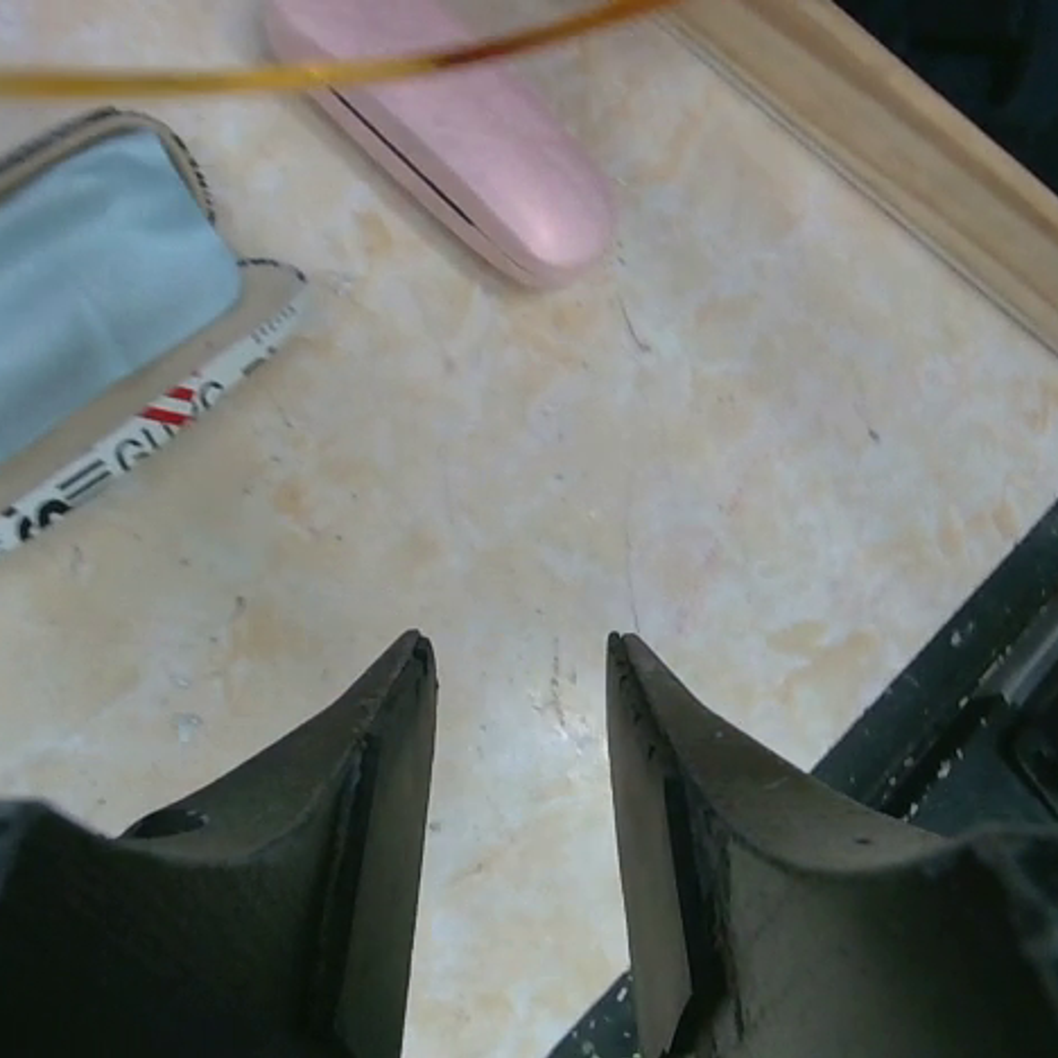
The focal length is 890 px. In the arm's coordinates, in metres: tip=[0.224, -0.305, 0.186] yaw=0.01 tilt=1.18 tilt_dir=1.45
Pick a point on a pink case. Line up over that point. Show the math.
Pink case: at (466, 136)
Going straight down, the gripper lands at: (380, 733)
Error right in the picture ≈ 0.014 m
Error up in the picture ≈ 0.212 m
Picture right, in the arm's axes = (cos(yaw), sin(yaw)) = (cos(0.01), sin(0.01)) = (1.000, 0.010)
Picture up, in the arm's axes = (-sin(yaw), cos(yaw)) = (-0.010, 1.000)
Move = error right * picture right + error up * picture up = 0.014 * (1.000, 0.010) + 0.212 * (-0.010, 1.000) = (0.012, 0.212) m
Goal = tip + move = (0.224, -0.305) + (0.012, 0.212) = (0.236, -0.093) m
Length of the move = sqrt(0.012^2 + 0.212^2) = 0.212 m
Lined up before the move (within 0.02 m)? 0.212 >= 0.02, so no
